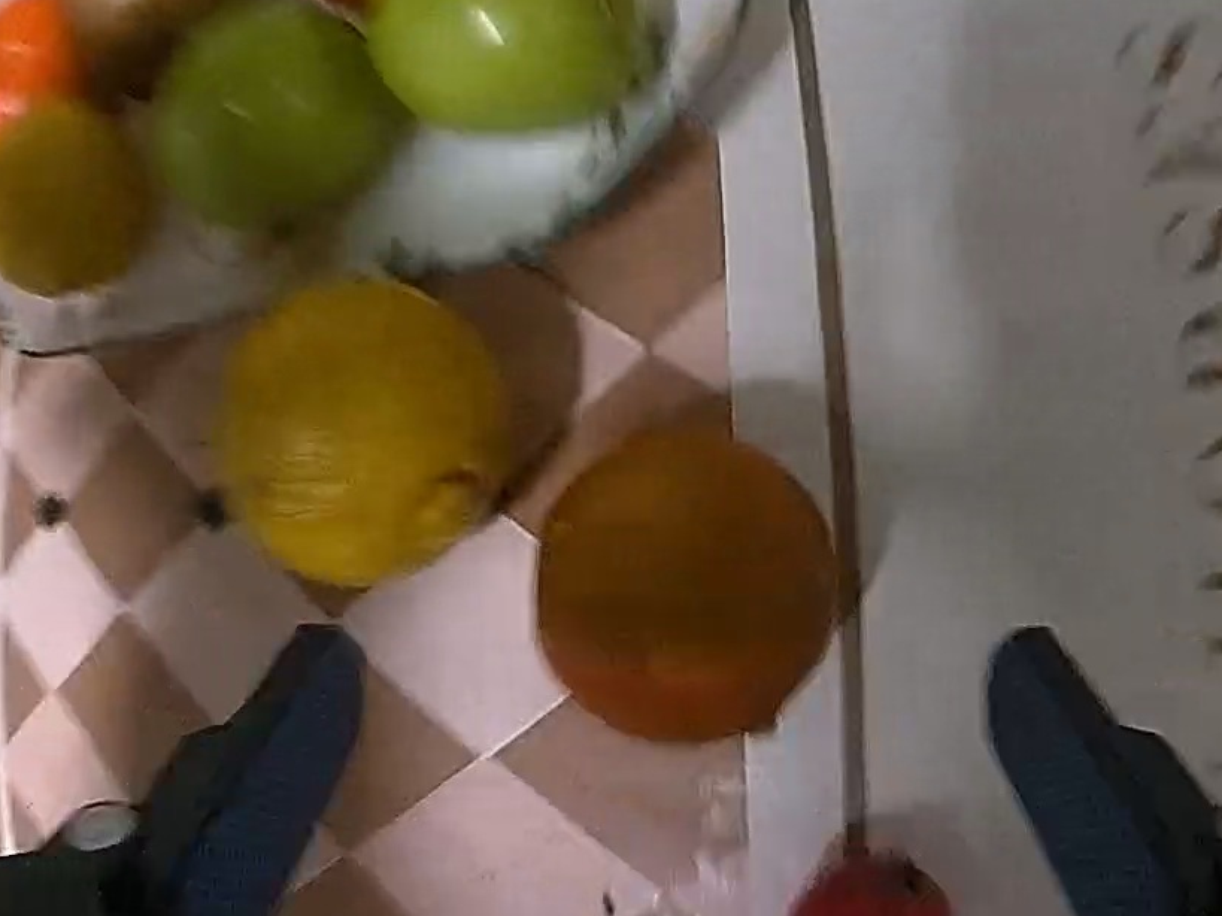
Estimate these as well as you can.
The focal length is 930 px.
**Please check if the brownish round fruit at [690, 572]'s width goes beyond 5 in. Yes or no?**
no

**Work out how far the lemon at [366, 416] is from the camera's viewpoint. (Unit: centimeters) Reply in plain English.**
Along the camera's viewing axis, the lemon at [366, 416] is 15.8 cm out.

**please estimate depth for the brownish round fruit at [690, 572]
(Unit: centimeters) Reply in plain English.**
The estimated depth of the brownish round fruit at [690, 572] from the camera is 14.0 cm.

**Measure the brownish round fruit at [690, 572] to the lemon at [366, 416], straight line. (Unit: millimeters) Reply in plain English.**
Measured point to point, the brownish round fruit at [690, 572] and the lemon at [366, 416] are 64 mm apart.

